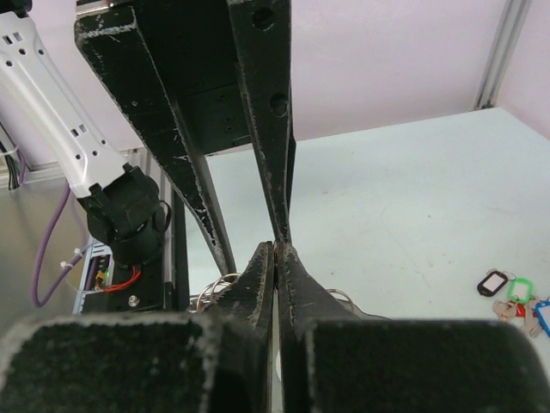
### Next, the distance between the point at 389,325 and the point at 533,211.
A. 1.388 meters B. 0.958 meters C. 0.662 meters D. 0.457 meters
C. 0.662 meters

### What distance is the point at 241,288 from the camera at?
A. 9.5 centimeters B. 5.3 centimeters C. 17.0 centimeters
A. 9.5 centimeters

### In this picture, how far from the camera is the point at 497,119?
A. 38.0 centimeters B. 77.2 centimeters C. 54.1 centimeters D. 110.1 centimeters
B. 77.2 centimeters

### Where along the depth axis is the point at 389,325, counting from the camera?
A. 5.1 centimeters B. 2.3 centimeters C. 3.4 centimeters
C. 3.4 centimeters

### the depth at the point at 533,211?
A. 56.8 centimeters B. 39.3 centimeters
A. 56.8 centimeters

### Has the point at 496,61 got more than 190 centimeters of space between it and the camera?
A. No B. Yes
A. No

